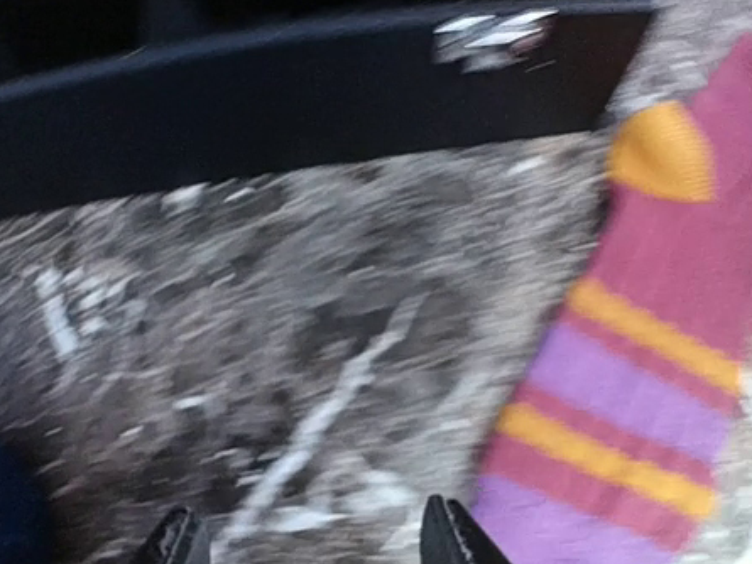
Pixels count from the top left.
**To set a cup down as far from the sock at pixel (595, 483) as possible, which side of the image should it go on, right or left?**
left

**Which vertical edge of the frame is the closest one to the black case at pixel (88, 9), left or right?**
left

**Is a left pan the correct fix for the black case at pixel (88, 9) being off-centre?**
yes

